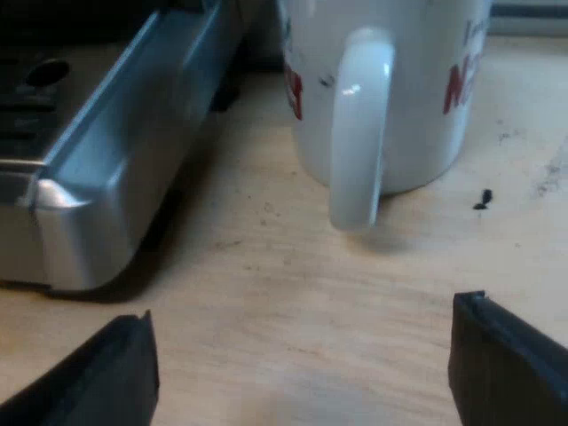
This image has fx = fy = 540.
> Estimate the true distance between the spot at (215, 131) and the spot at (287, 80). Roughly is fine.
0.07 m
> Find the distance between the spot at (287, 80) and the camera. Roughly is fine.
0.22 m
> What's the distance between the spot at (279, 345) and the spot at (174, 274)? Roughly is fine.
0.06 m
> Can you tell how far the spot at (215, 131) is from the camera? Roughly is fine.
0.28 m
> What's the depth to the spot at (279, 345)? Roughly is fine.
0.20 m
